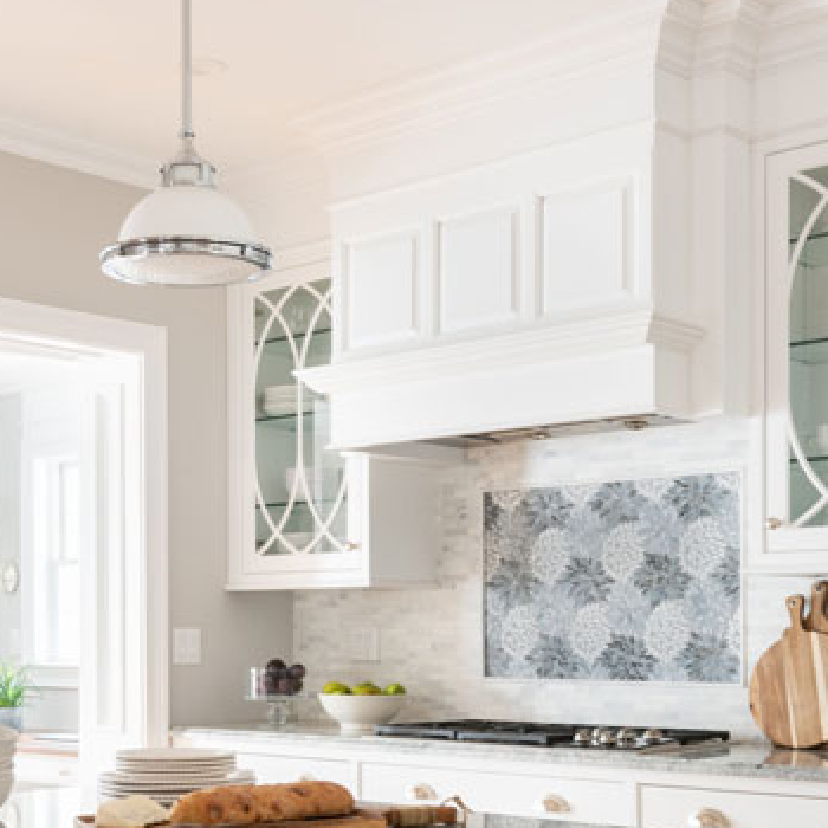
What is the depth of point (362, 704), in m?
4.754
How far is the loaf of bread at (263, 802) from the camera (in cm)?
231.8
